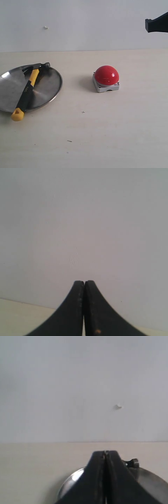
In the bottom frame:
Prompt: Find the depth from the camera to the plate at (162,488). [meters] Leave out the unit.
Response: 0.487

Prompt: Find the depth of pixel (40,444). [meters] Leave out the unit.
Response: 0.673

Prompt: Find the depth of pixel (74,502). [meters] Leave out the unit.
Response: 0.072

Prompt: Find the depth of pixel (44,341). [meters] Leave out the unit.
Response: 0.552

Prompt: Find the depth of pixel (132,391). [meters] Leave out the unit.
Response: 0.627

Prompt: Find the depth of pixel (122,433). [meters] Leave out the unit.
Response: 0.689

